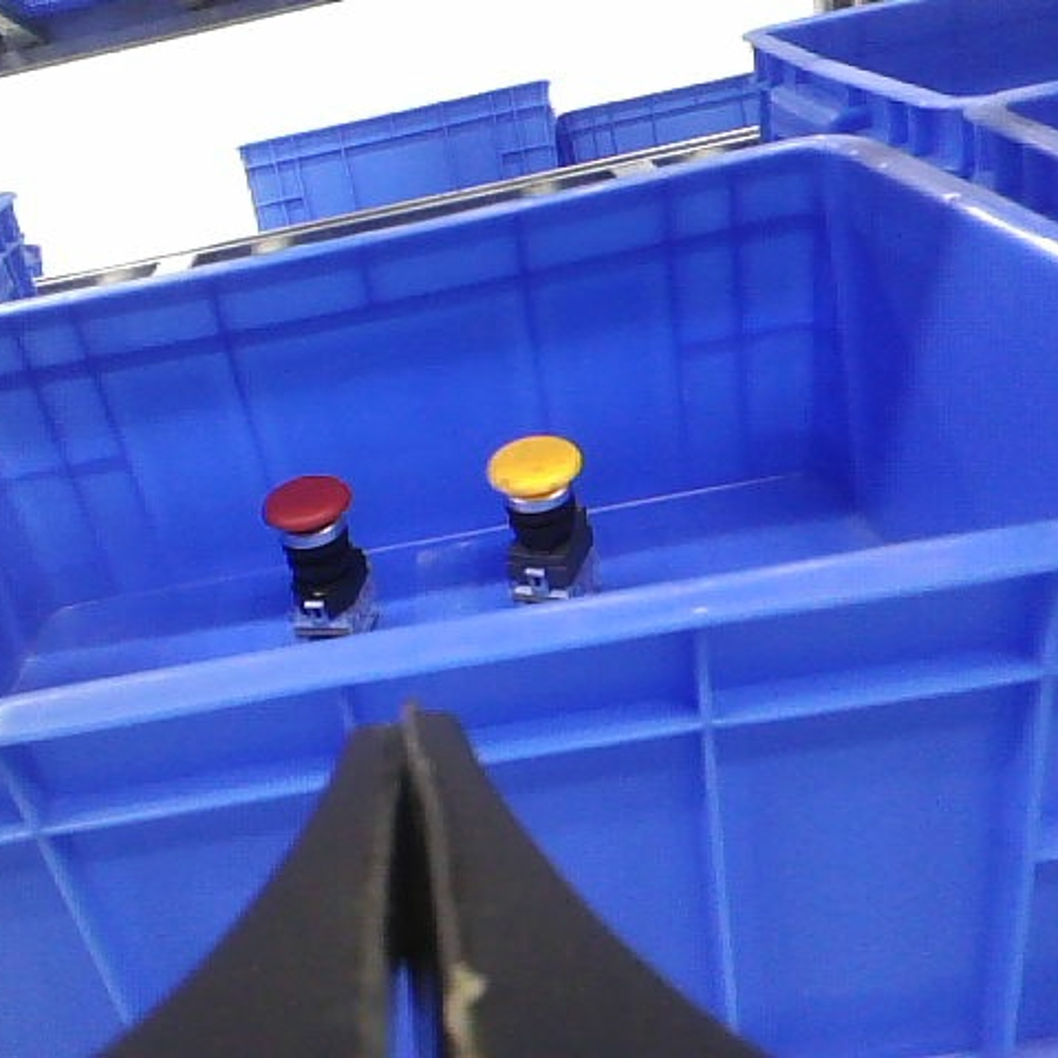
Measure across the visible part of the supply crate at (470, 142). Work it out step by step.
Real size ≈ 41.9 cm
Endpoints: (250, 188), (552, 123)
Size in pixels = √((552 − 250)² + (188 − 123)²) = 309 px
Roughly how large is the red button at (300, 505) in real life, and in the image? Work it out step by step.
Real size ≈ 3.7 cm
Endpoints: (265, 505), (349, 505)
Size in pixels = 349 − 265 = 84 px
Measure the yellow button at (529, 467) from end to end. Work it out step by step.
Real size ≈ 3.8 cm
Endpoints: (488, 467), (580, 467)
Size in pixels = 580 − 488 = 92 px
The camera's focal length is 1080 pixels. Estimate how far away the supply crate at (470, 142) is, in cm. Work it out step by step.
Depth = focal length × real size / size in pixels = 1080 × 41.9 / 309 = 146.4 cm
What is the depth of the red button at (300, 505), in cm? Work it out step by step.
Depth = focal length × real size / size in pixels = 1080 × 3.7 / 84 = 47.6 cm
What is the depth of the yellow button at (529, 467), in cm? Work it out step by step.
Depth = focal length × real size / size in pixels = 1080 × 3.8 / 92 = 44.6 cm
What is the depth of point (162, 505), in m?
0.539
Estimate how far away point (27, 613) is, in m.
0.542
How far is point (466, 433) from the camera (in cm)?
52.2
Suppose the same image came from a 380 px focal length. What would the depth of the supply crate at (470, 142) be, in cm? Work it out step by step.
Depth = focal length × real size / size in pixels = 380 × 41.9 / 309 = 51.5 cm
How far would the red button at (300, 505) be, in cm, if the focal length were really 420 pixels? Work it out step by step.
Depth = focal length × real size / size in pixels = 420 × 3.7 / 84 = 18.5 cm
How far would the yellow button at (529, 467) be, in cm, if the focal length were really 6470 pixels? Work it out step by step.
Depth = focal length × real size / size in pixels = 6470 × 3.8 / 92 = 267.2 cm
